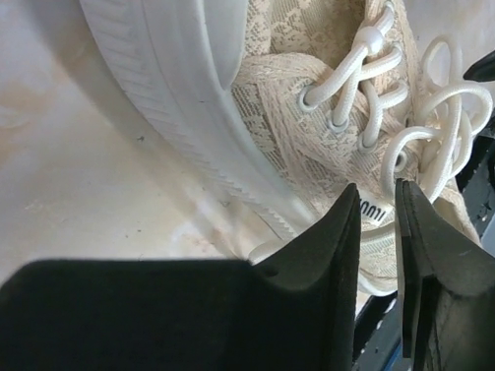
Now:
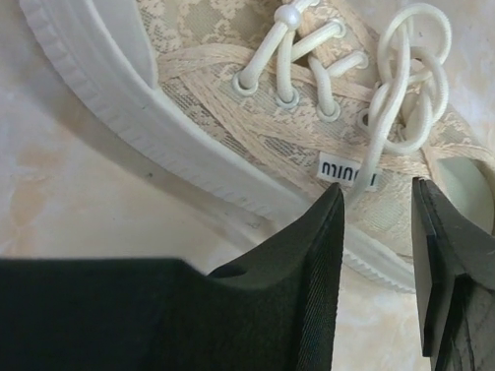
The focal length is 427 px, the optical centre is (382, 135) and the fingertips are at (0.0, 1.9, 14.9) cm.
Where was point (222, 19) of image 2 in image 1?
[296, 7]
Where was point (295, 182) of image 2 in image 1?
[313, 203]
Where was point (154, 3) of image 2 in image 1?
out of view
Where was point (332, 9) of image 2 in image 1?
[398, 32]
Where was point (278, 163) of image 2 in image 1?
[308, 185]
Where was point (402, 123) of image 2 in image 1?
[419, 169]
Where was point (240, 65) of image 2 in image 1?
[312, 80]
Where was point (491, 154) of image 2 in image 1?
[460, 199]
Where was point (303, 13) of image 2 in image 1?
[383, 38]
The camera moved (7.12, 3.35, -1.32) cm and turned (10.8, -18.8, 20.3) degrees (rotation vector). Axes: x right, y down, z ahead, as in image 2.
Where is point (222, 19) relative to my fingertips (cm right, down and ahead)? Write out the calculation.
In image 1: (296, 7)
Lens distortion: small
Corrected for the turn = (296, 7) rotated by (-10.8, 18.8, -20.3) degrees = (412, 103)
Parallax in x = 412 - 222 = 190 px
Pixels from centre = 412 - 382 = 30 px
Depth = (focal length · move right - pixels from centre · move ahead) / parallax = (427 · 7.12 - 30 · (-1.32)) / 190 = (3040.24 - (-39.6)) / 190 = 3079.84 / 190 = 16.2 cm
Right of the camera = (x - centre x) · depth / focal length = (222 - 382) · 16.2 / 427 = -6.1 cm
Down from the camera = (y - centre y) · depth / focal length = (19 - 135) · 16.2 / 427 = -4.4 cm
Offset = (right, down, depth) - fingertips = (-6.1, -4.4, 16.2) - (0.0, 1.9, 14.9) = (-6.1, -6.3, 1.3) cm
Between the fingers? no
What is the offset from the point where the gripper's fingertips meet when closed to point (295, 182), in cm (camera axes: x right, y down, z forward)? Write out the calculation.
In image 1: (313, 203)
Lens distortion: small
Corrected for the turn = (313, 203) rotated by (-10.8, 18.8, -20.3) degrees = (497, 285)
Parallax in x = 497 - 295 = 202 px
Pixels from centre = 497 - 382 = 115 px
Depth = (focal length · move right - pixels from centre · move ahead) / parallax = (427 · 7.12 - 115 · (-1.32)) / 202 = (3040.24 - (-151.8)) / 202 = 3192.04 / 202 = 15.8 cm
Right of the camera = (x - centre x) · depth / focal length = (295 - 382) · 15.8 / 427 = -3.2 cm
Down from the camera = (y - centre y) · depth / focal length = (182 - 135) · 15.8 / 427 = 1.7 cm
Offset = (right, down, depth) - fingertips = (-3.2, 1.7, 15.8) - (0.0, 1.9, 14.9) = (-3.2, -0.2, 0.9) cm
Between the fingers? maybe
